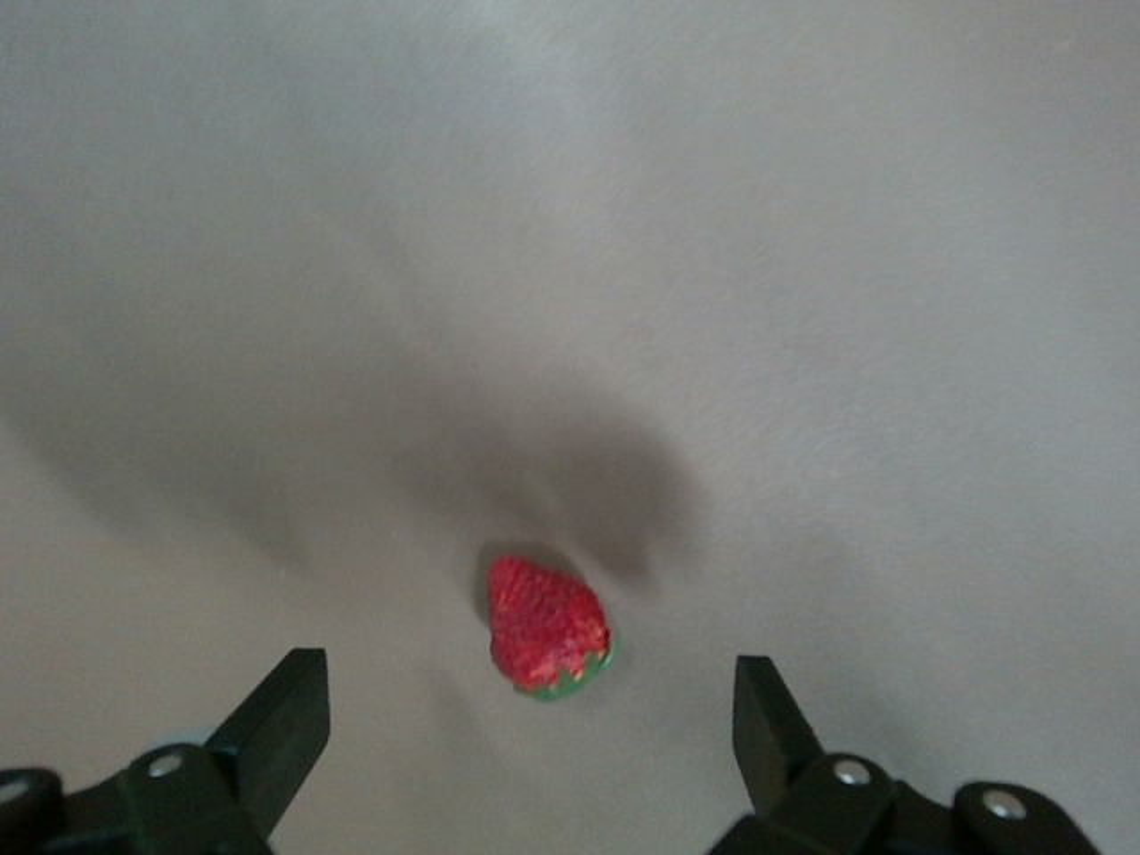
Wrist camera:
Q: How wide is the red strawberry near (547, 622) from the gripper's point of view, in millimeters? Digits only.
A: 29
